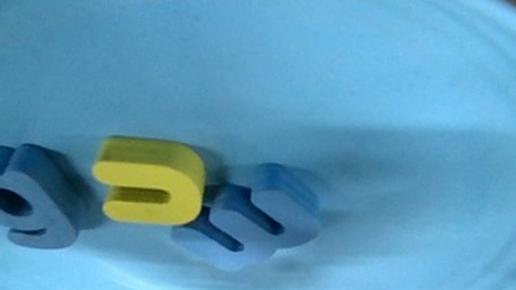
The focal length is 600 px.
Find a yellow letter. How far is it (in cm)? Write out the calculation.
Pixel: (154, 177)
Edge pixels: (95, 177), (204, 184)
Apparent span = √((204 - 95)² + (184 - 177)²) = 109 px
Actual span ≈ 2.5 cm
Depth = focal length · actual span / apparent span = 600 · 2.5 / 109 = 13.8 cm
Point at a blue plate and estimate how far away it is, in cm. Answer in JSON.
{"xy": [486, 177], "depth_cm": 14.2}
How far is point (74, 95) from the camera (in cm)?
12.5
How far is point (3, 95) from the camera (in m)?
0.12
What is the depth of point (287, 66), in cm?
11.7
